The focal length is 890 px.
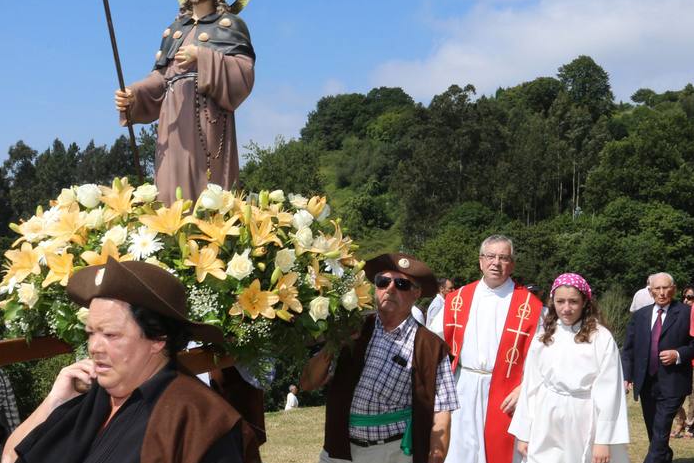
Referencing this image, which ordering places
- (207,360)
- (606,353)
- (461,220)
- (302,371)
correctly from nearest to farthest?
(207,360) < (302,371) < (606,353) < (461,220)

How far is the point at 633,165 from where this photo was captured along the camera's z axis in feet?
203

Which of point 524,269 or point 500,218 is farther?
point 500,218

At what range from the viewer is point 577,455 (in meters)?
6.39

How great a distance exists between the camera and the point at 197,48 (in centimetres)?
528

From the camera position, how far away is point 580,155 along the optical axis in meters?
78.8

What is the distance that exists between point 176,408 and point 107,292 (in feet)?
1.33

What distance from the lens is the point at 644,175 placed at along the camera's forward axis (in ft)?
201

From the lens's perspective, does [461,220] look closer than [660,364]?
No

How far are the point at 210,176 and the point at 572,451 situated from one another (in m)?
3.28

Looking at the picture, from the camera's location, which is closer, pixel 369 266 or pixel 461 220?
pixel 369 266

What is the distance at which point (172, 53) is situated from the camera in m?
5.51

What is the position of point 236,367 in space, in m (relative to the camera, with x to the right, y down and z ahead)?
(-0.54, 0.66, 4.27)

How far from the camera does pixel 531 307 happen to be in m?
7.26

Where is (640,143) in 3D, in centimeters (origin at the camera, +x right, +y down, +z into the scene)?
(2007, -593, 6229)

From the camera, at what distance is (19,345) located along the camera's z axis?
363cm

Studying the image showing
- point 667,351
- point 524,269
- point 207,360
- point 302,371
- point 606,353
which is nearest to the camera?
point 207,360

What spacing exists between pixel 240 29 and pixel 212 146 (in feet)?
2.45

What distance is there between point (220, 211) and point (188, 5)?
2304 millimetres

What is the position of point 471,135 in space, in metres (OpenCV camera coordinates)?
(10.84, -8.27, 79.04)

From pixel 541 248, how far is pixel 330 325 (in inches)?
2284

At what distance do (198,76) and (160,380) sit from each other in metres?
3.02

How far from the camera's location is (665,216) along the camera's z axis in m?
57.2
